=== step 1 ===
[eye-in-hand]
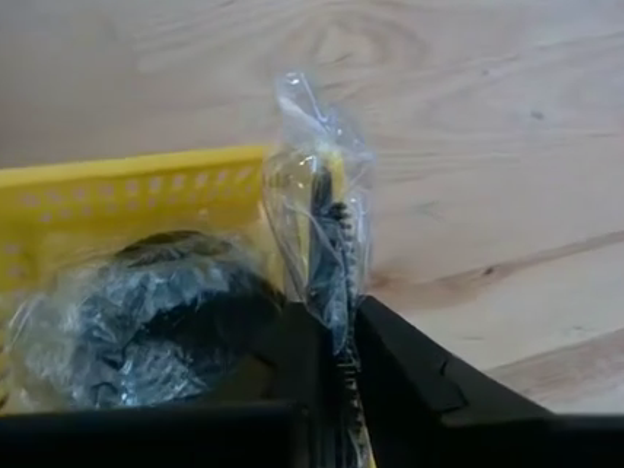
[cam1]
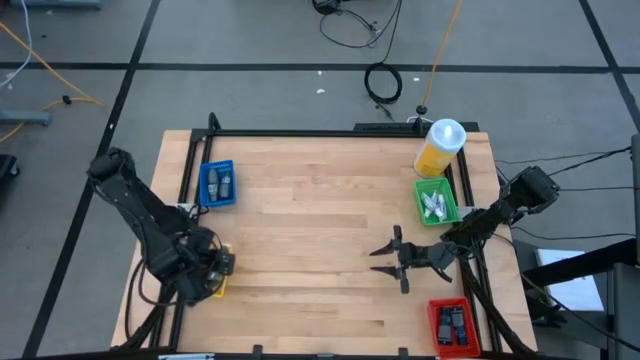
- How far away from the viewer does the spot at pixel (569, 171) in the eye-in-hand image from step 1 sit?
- Around 8.8 inches.
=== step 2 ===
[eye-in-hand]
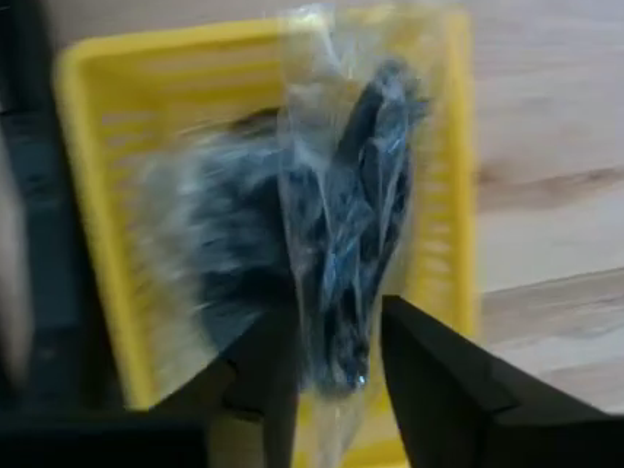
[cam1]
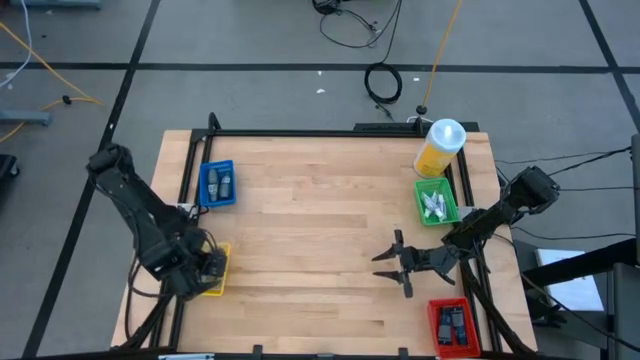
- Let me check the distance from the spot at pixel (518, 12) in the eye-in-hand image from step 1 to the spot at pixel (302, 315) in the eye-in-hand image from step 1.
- Close to 7.6 inches.
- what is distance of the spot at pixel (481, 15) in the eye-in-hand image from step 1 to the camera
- Depth: 8.3 inches.
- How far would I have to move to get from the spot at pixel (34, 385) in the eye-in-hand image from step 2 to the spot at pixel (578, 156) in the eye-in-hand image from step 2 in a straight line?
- The distance is about 9.1 inches.
